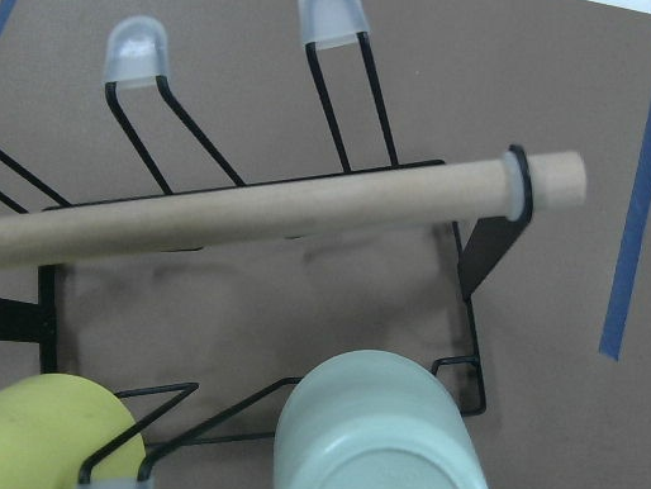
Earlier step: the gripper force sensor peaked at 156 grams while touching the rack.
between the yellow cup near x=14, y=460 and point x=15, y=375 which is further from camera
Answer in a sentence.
Ranking the yellow cup near x=14, y=460 and point x=15, y=375 by depth, the farther comes out as point x=15, y=375.
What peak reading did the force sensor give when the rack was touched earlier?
156 grams
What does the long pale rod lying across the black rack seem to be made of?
Wood
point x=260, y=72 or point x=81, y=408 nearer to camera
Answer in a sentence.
Of point x=260, y=72 and point x=81, y=408, the one in front from the camera's view is point x=81, y=408.
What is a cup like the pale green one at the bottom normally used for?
Holding drinks
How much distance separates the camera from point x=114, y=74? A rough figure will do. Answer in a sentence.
In this image, the depth of point x=114, y=74 is roughly 7 inches.
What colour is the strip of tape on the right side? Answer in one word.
Blue
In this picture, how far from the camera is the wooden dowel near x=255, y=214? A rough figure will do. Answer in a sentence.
From the viewpoint of this photo, the wooden dowel near x=255, y=214 is 6 inches away.
